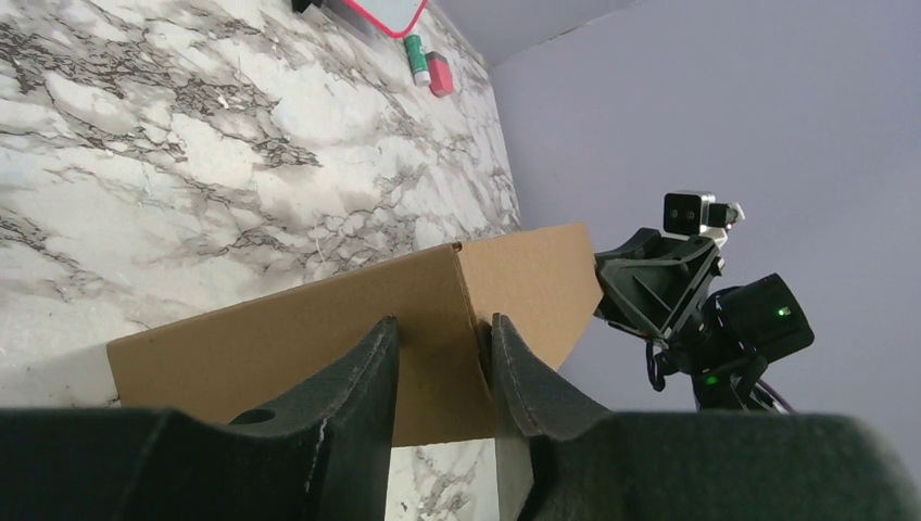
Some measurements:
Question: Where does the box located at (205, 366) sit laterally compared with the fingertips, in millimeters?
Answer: left 92

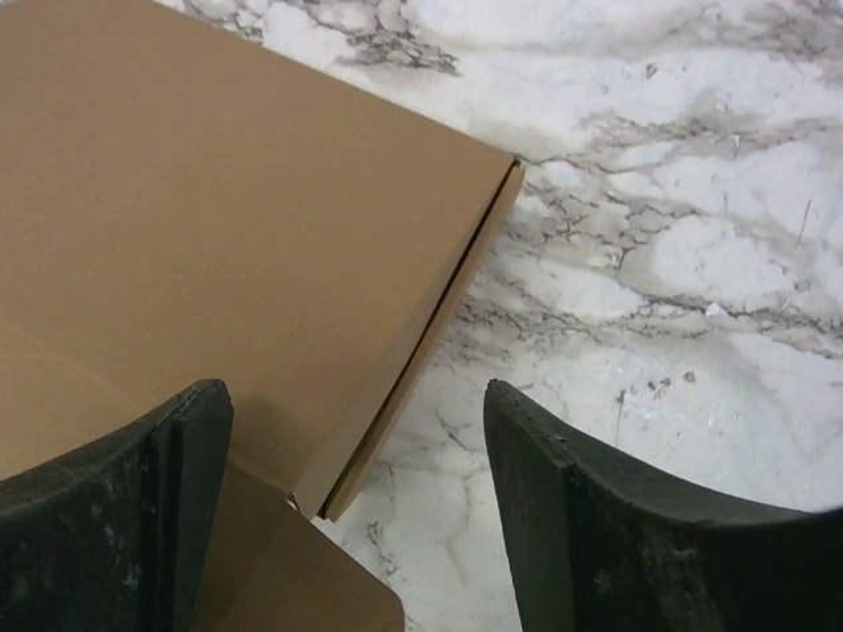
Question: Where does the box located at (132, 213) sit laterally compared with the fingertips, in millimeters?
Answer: left 81

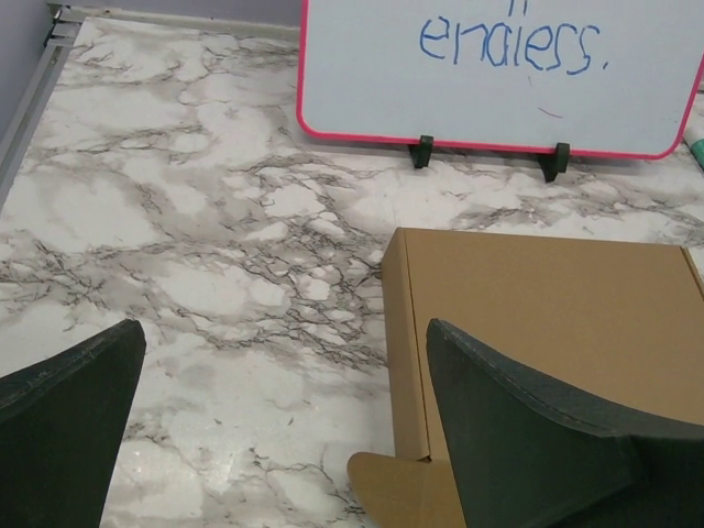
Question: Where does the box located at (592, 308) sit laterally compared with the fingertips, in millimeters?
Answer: right 233

